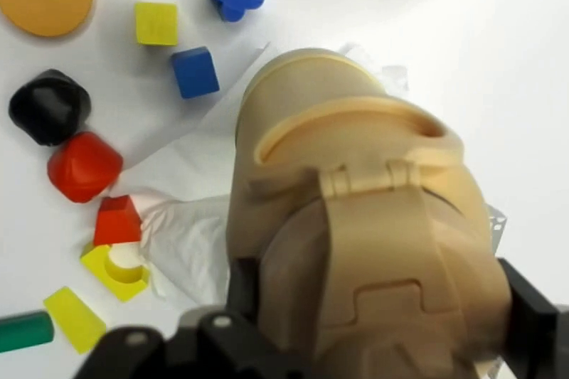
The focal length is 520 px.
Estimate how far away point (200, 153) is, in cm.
44.5
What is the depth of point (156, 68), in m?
0.448
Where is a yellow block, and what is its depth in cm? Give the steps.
Pixel: (83, 326)
Edges: (61, 329), (89, 308)
Size in the image = sqrt((89 - 61)^2 + (329 - 308)^2) = 35 px
Physical size: about 3.3 cm
Depth = focal length * physical size / size in the image = 520 * 3.3 / 35 = 49.0 cm
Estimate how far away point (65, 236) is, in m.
0.492
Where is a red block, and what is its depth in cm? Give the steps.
Pixel: (86, 163)
Edges: (60, 191), (108, 144)
Size in the image = sqrt((108 - 60)^2 + (191 - 144)^2) = 67 px
Physical size: about 5.6 cm
Depth = focal length * physical size / size in the image = 520 * 5.6 / 67 = 43.5 cm
